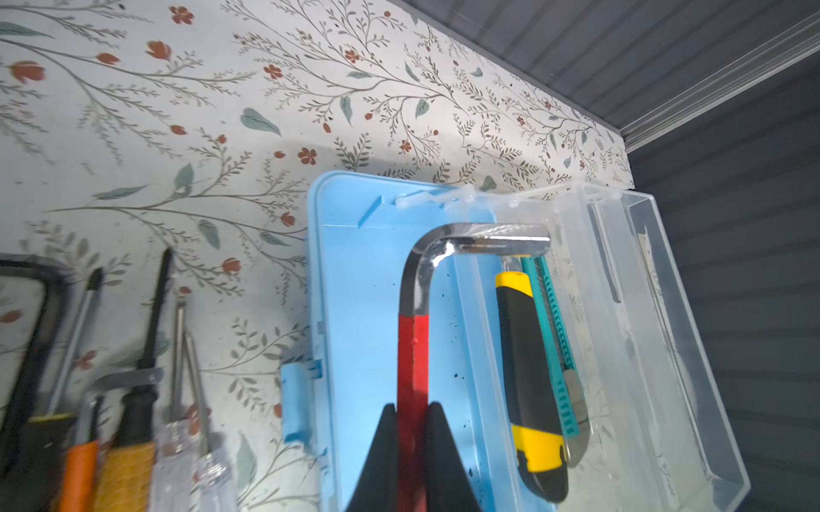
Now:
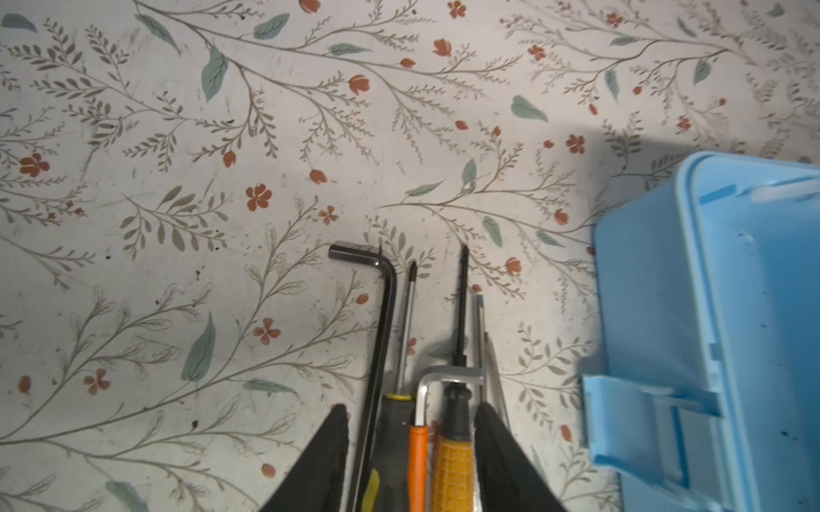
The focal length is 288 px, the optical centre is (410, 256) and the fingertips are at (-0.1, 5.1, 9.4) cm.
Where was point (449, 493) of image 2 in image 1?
[102, 504]
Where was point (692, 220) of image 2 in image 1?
[315, 225]
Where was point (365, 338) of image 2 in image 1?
[13, 361]
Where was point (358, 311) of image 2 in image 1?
[4, 331]
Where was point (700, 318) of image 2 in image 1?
[313, 302]
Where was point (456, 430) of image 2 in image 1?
[129, 436]
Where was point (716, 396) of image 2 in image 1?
[320, 362]
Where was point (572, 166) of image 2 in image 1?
[303, 175]
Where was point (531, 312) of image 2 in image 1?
[249, 307]
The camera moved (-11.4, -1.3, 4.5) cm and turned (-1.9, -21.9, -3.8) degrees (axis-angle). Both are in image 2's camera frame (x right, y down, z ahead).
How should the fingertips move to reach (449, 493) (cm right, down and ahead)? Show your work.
Match in image 1: (102, 504)
Lens distortion: small
Corrected for the turn = (102, 504) rotated by (1.9, 21.9, 3.8) degrees = (269, 417)
Disparity in x = 269 - 449 = -180 px
Pixels from centre = 269 - 410 = -141 px
Depth = (focal length * move right - pixels from centre * move ahead) / disparity = (288 * (-11.4) - (-141) * 4.5) / (-180) = (-3283.2 - (-634.5)) / (-180) = -2648.7 / (-180) = 14.7 cm
Right of the camera: about 2.0 cm
Down from the camera: about 11.4 cm
Offset = (right, down, depth) - fingertips = (2.0, 11.4, 14.7) - (-0.1, 5.1, 9.4) = (2.1, 6.3, 5.3) cm
Between the fingers? no
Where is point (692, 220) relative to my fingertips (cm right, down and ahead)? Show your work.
Match in image 1: (315, 225)
Lens distortion: small
Corrected for the turn = (315, 225) rotated by (1.9, 21.9, 3.8) degrees = (431, 215)
Disparity in x = 431 - 692 = -261 px
Pixels from centre = 431 - 410 = 21 px
Depth = (focal length * move right - pixels from centre * move ahead) / disparity = (288 * (-11.4) - 21 * 4.5) / (-261) = (-3283.2 - 94.5) / (-261) = -3377.7 / (-261) = 12.9 cm
Right of the camera = (x - centre x) * depth / focal length = (692 - 410) * 12.9 / 288 = 12.6 cm
Down from the camera = (y - centre y) * depth / focal length = (220 - 256) * 12.9 / 288 = -1.6 cm
Offset = (right, down, depth) - fingertips = (12.6, -1.6, 12.9) - (-0.1, 5.1, 9.4) = (12.7, -6.7, 3.5) cm
Between the fingers? no
